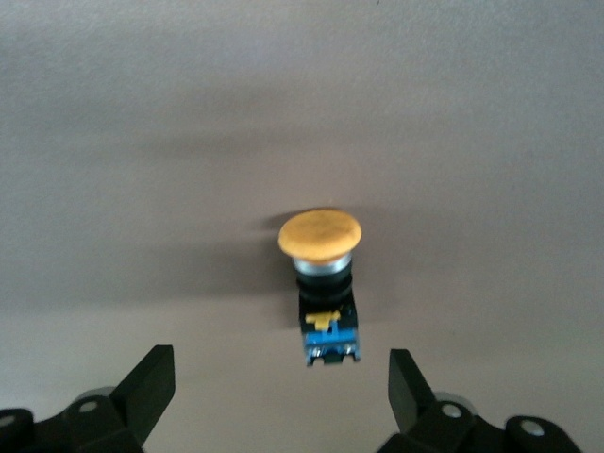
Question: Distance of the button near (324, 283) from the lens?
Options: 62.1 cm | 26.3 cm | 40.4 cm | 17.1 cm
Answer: 17.1 cm

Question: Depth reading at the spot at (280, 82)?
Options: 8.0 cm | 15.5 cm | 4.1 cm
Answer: 15.5 cm

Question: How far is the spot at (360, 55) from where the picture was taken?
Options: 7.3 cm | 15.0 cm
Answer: 15.0 cm

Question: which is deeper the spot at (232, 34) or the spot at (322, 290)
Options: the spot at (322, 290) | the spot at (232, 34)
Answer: the spot at (322, 290)

